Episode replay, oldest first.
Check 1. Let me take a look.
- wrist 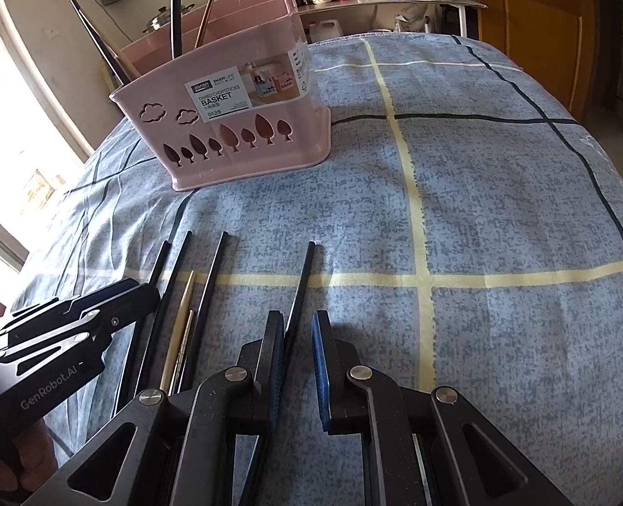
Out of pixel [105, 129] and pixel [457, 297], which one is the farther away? Pixel [105, 129].
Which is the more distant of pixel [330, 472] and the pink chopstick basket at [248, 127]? The pink chopstick basket at [248, 127].
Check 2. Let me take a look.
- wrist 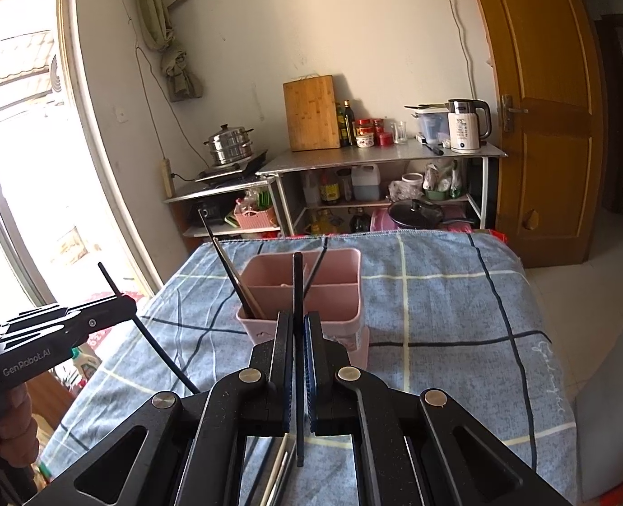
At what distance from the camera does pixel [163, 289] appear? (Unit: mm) 615 mm.
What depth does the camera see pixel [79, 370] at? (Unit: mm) 891 mm.
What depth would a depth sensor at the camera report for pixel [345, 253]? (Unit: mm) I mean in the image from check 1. 146 mm.
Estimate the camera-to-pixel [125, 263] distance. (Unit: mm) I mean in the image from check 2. 1475 mm.
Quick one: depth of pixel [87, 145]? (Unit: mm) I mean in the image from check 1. 999 mm.
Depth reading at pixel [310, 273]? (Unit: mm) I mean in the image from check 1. 145 mm.
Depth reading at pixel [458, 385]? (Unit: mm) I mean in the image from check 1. 96 mm.
